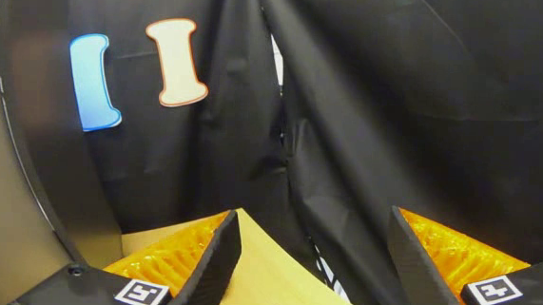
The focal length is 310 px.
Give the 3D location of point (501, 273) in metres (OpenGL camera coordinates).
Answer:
(0.077, -0.056, -0.077)

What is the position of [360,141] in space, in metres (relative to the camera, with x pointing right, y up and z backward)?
(0.238, 0.030, -0.782)

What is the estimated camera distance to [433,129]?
605 mm

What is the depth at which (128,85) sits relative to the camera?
805mm

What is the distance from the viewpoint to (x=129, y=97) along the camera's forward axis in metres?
0.814

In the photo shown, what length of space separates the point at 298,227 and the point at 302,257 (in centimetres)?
19.0

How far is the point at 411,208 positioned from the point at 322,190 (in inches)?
13.31

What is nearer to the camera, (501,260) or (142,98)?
(501,260)

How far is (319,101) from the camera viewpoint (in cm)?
85.5

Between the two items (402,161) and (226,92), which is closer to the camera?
(402,161)

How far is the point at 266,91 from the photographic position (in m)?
1.035

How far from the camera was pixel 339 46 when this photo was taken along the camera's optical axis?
2.426ft

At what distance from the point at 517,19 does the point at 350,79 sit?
469 millimetres

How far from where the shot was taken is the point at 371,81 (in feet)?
2.304

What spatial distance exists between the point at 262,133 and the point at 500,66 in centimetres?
79.5

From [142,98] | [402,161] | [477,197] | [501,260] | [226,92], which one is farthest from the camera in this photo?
[226,92]

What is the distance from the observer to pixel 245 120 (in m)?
1.054

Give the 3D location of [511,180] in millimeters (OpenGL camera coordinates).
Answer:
(491, -99, -491)

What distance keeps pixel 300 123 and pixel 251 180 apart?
0.302m

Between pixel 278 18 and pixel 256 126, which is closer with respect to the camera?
pixel 278 18

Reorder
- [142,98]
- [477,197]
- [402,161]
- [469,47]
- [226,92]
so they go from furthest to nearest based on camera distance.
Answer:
1. [226,92]
2. [142,98]
3. [402,161]
4. [477,197]
5. [469,47]

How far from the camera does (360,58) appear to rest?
27.33 inches

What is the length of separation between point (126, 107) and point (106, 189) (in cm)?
28.3
